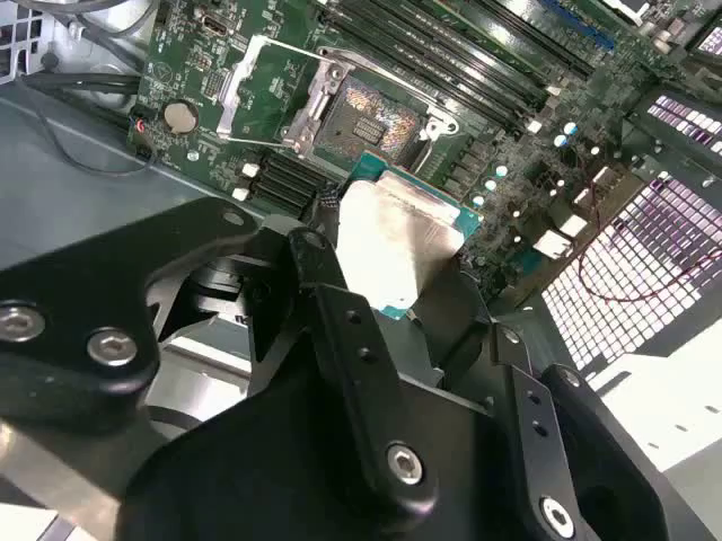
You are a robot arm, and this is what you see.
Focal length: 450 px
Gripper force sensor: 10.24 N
**Question:** Check if point x=377, y=413 is closer to camera than point x=464, y=21. Reply YES or NO.
**Answer:** YES

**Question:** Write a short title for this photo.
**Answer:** Robot gripper over a green circuit board

**Question:** For my depth test, please say which of point x=613, y=384 and point x=182, y=133 is the farther object.
**Answer:** Point x=182, y=133

**Question:** How far do you reckon point x=613, y=384 is from the point near x=254, y=85? Answer in cm. Round it. Spell it out.
**Answer:** Twenty-seven centimetres

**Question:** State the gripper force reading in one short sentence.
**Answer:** The gripper force reading is 10.24 N.

**Question:** Range to the point near x=254, y=85? Answer in cm. Round it. Spell it out.
**Answer:** Twenty-eight centimetres

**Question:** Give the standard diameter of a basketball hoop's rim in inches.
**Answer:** 18 inches

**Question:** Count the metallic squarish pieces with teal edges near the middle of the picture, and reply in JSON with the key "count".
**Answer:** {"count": 1}

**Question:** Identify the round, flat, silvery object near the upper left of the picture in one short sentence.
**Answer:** It is a coin-cell battery.

